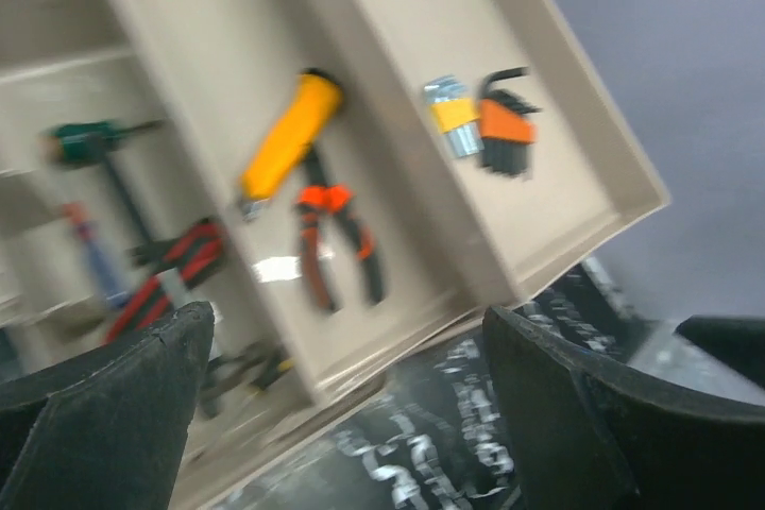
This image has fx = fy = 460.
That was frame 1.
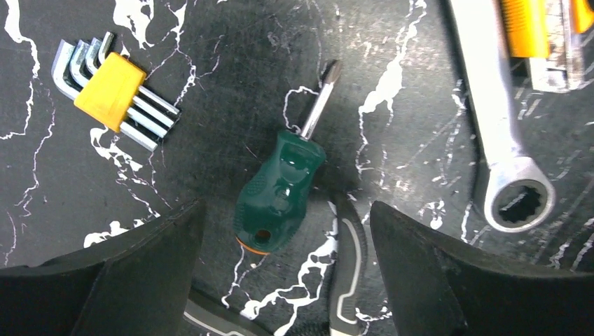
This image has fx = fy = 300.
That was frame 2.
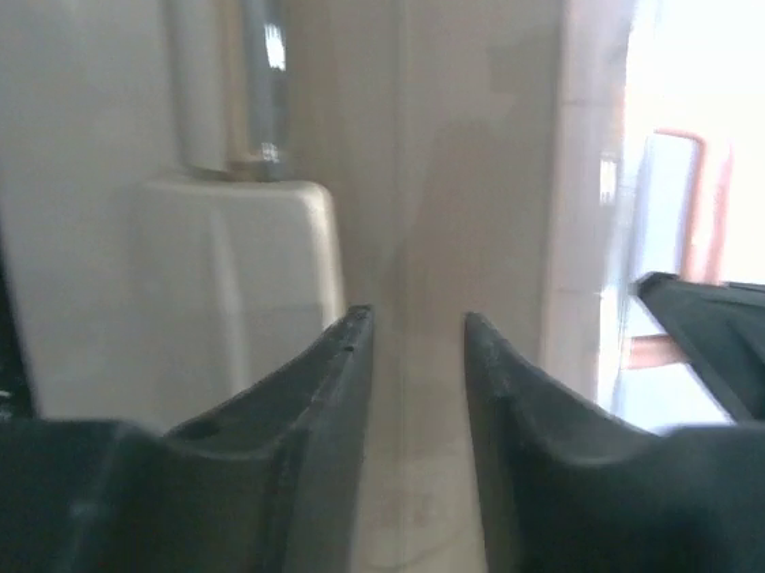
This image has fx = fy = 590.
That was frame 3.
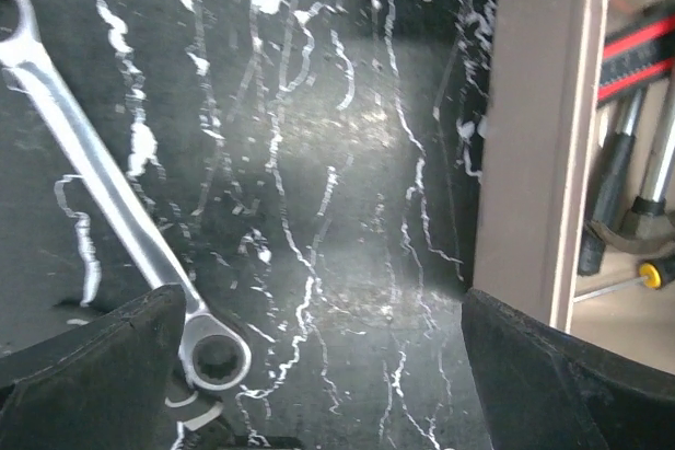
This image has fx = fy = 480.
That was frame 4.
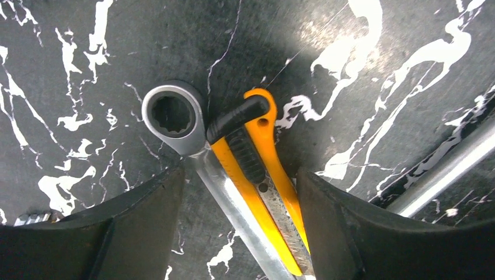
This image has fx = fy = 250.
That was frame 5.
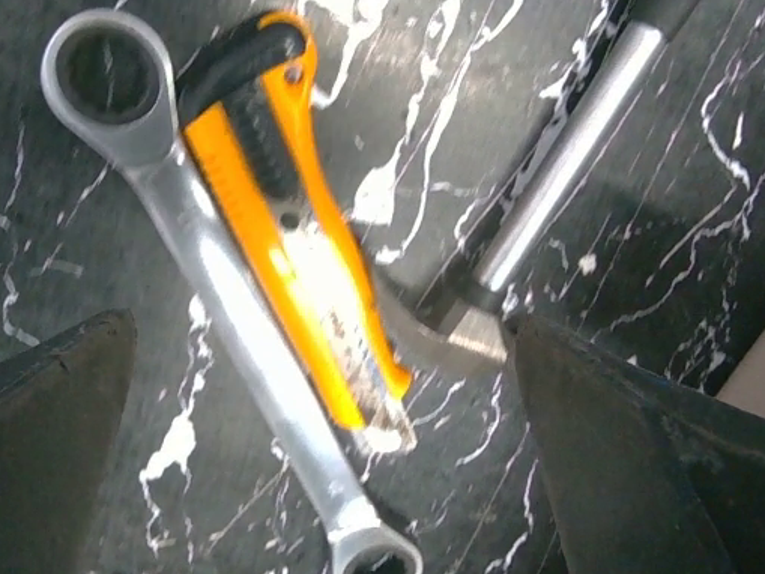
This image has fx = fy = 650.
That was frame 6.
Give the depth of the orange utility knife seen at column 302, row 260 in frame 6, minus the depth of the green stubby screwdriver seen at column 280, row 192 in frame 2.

5.0 centimetres

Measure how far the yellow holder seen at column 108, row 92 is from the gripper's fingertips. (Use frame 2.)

~10.2 centimetres

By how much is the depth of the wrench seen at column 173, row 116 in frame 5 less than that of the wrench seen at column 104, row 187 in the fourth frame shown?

10.0 centimetres

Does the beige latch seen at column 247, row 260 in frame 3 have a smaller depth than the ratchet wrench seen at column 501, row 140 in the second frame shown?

no

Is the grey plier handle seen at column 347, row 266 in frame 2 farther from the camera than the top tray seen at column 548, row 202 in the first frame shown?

no

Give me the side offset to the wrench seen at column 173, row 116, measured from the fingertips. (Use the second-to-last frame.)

3.6 centimetres left

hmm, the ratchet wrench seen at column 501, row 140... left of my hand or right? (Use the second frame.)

right

